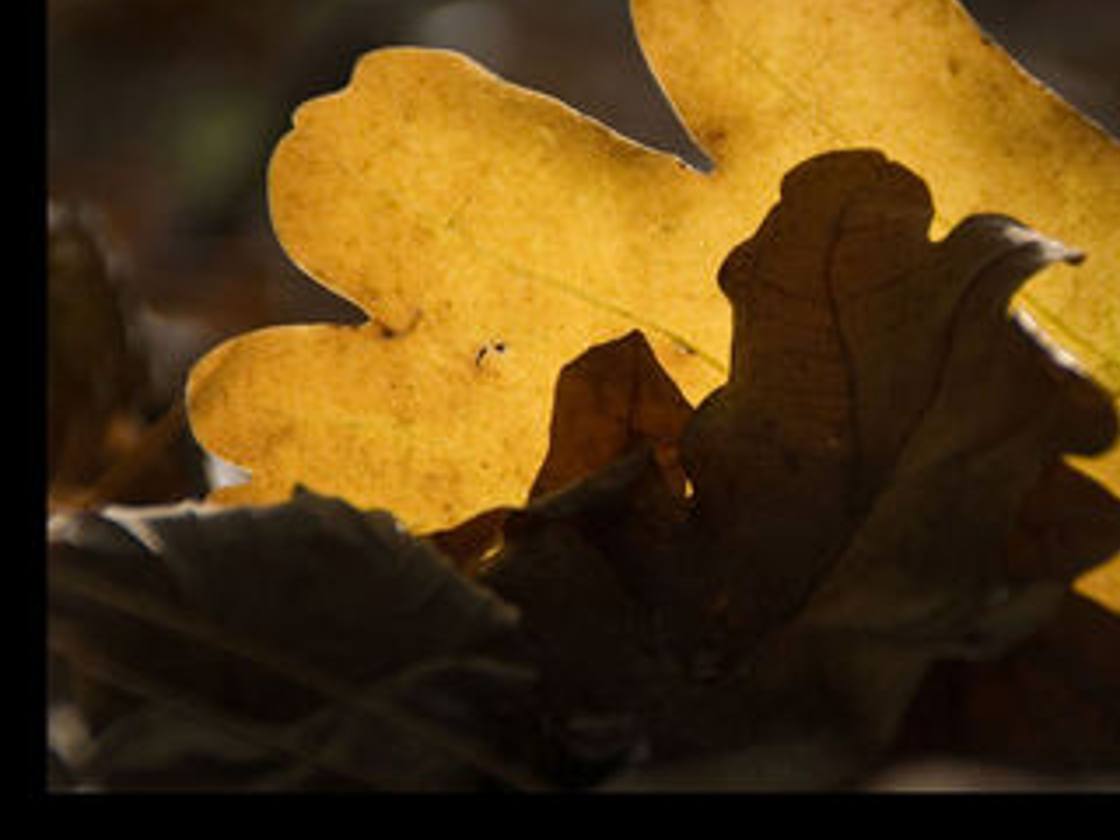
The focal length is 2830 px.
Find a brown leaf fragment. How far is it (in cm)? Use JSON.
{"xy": [831, 495], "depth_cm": 18.4}
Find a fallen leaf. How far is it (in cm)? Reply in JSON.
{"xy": [652, 236], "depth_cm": 20.1}
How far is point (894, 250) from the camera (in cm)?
18.7
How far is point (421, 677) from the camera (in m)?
0.168
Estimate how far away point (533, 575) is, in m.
0.182
